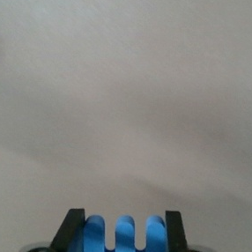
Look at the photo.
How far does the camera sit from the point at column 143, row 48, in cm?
23 centimeters
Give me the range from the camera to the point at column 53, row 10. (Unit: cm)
23 centimeters
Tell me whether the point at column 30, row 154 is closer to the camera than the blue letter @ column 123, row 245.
no
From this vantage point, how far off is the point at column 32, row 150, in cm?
25 centimeters
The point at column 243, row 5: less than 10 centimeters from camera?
no
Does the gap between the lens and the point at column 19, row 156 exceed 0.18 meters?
yes
